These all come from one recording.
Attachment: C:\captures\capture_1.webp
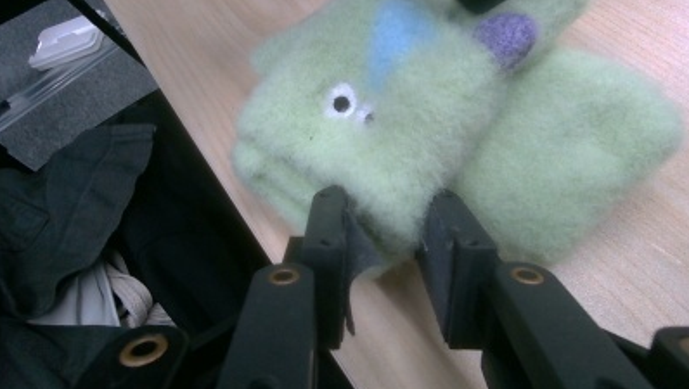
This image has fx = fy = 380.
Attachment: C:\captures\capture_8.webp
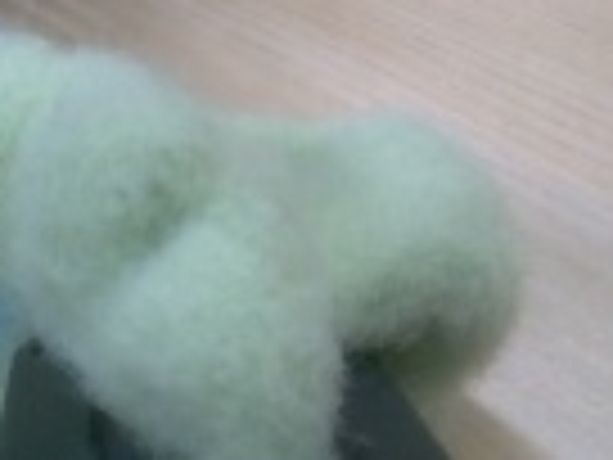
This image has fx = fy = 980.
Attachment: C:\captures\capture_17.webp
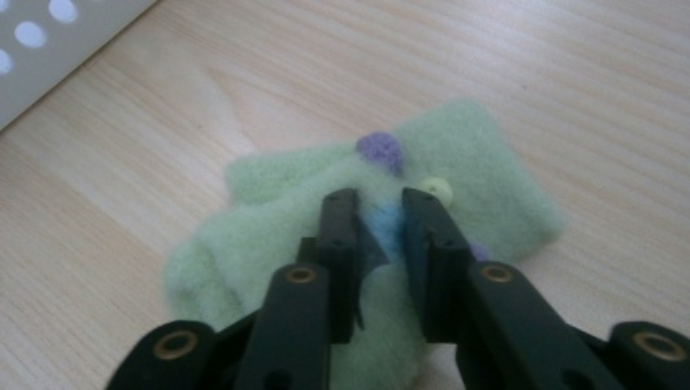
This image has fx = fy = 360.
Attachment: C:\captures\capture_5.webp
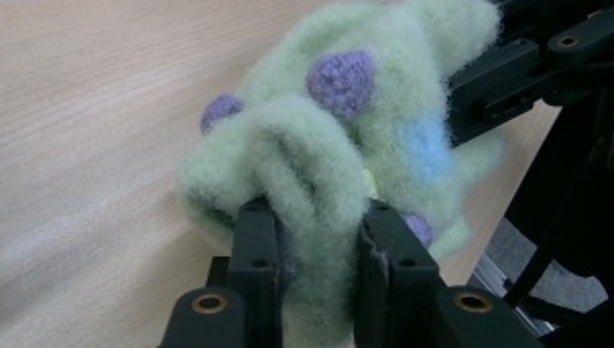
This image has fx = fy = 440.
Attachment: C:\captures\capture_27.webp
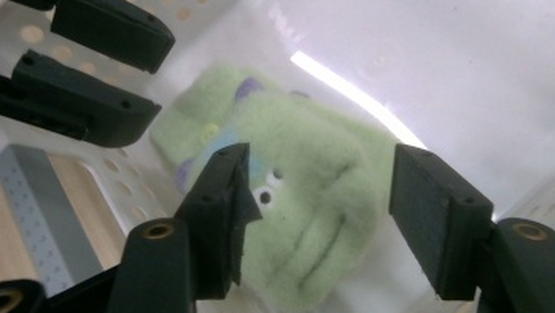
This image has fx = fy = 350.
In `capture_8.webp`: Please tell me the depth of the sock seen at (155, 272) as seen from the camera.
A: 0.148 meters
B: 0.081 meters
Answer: B
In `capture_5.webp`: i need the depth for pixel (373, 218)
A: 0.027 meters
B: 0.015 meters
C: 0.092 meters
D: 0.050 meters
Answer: C
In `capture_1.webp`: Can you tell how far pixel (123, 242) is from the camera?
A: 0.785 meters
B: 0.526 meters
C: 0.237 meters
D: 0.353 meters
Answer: C
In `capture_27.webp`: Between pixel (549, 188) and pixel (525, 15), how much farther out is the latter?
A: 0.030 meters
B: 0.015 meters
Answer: A
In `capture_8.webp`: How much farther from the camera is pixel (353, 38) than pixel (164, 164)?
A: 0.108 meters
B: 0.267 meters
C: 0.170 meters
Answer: A
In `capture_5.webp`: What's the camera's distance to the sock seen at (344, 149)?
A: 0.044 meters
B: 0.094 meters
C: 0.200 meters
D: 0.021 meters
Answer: B
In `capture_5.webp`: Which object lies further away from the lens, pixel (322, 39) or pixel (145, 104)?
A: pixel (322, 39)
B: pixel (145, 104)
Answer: B
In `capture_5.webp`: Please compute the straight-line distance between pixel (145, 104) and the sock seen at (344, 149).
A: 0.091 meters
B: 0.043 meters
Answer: A
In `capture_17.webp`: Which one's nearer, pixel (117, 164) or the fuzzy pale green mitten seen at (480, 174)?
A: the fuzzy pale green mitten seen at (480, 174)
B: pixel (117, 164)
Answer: A
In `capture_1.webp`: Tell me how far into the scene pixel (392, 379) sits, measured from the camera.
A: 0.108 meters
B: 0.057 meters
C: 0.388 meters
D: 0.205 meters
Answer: A
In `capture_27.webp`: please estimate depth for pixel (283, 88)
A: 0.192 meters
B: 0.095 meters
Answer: A
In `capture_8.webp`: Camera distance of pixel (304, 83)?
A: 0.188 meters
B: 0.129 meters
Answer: A
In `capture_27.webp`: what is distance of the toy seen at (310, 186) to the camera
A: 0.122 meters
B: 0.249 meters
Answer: A
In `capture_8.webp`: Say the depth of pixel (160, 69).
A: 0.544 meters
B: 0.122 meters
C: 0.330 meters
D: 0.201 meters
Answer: D
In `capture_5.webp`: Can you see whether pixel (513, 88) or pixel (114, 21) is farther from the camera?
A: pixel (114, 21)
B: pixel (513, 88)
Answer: A
